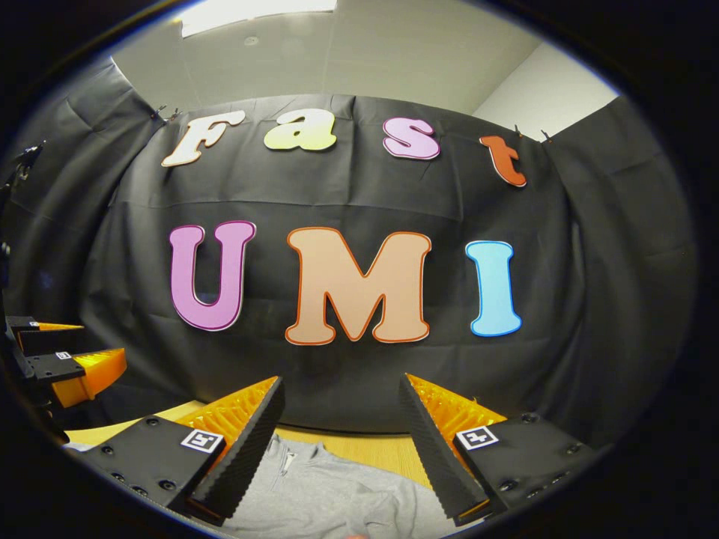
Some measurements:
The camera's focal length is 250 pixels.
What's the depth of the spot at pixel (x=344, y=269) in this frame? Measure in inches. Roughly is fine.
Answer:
24
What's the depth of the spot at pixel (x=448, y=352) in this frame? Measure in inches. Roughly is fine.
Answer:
22
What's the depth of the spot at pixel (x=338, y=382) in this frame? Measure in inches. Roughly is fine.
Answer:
22
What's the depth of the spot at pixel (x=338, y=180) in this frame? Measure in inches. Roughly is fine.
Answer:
26
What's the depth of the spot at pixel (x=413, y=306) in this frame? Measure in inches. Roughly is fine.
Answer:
23
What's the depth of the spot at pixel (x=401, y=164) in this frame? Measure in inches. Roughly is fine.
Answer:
28
